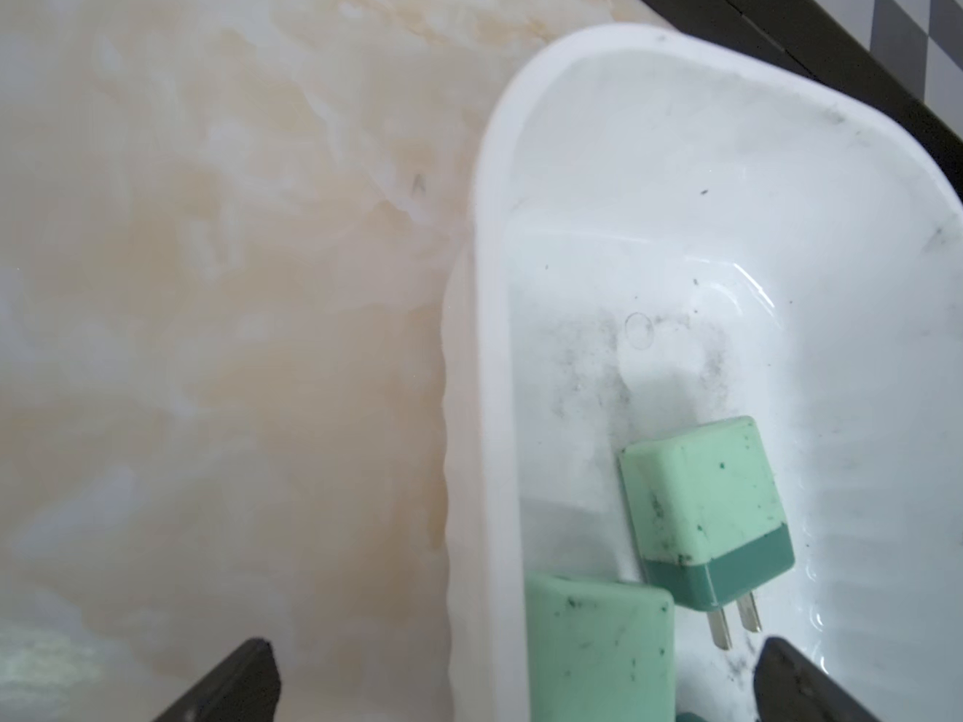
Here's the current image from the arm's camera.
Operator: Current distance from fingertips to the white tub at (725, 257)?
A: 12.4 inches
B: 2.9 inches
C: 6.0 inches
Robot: C
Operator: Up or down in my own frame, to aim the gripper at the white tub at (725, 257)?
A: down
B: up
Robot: B
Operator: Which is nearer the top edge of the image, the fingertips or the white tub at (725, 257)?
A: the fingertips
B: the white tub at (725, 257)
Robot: B
